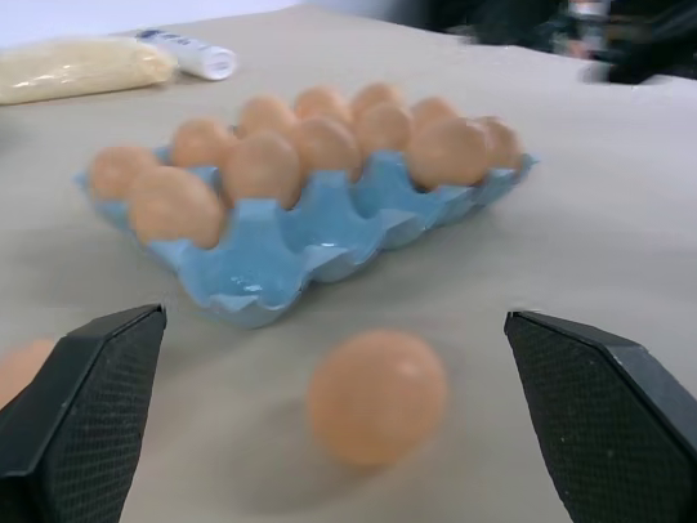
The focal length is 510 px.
The depth at the tan egg seen at x=376, y=394 is five inches.
